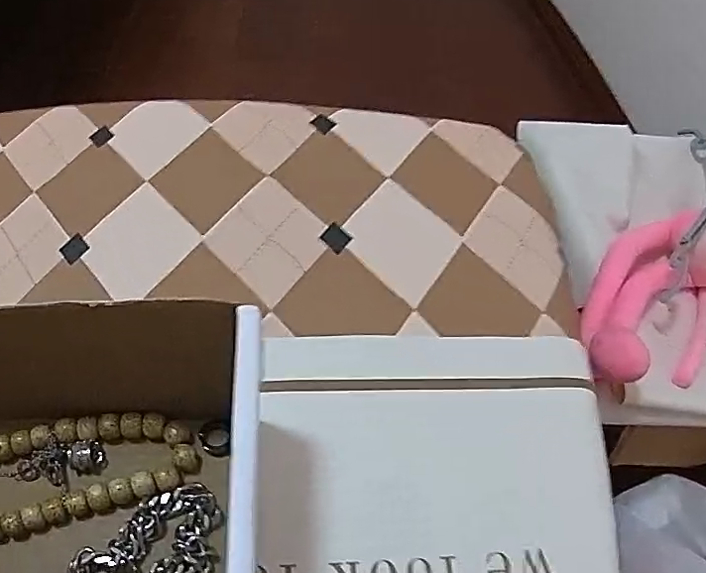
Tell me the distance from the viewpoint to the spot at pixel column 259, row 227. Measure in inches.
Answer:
11.0in
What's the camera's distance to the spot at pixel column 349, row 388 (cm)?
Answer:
23.3cm
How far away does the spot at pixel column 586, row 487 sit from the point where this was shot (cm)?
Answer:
22.0cm
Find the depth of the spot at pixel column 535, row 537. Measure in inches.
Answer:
8.1in
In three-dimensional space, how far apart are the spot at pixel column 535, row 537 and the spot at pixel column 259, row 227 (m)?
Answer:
0.178m
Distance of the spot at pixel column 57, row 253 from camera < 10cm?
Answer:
no
